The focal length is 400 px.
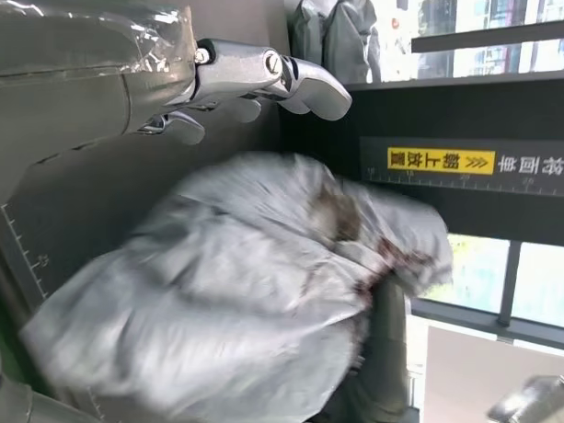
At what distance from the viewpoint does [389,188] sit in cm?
41.2

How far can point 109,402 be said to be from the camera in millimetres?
272

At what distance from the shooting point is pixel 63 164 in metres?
0.224

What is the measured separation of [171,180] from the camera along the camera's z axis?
0.309 meters

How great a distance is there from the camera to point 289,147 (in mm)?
447

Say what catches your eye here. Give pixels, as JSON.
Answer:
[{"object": "parcel", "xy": [225, 293]}]
